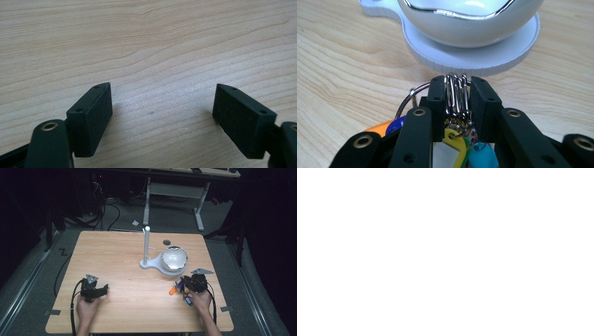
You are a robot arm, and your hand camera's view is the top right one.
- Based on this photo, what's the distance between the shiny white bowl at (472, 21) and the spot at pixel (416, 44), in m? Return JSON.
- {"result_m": 0.085}
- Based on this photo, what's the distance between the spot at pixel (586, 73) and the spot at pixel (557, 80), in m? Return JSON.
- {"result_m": 0.033}
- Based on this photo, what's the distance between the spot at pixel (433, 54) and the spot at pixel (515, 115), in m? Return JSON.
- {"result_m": 0.113}
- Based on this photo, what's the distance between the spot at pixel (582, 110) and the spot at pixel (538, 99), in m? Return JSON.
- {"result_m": 0.038}
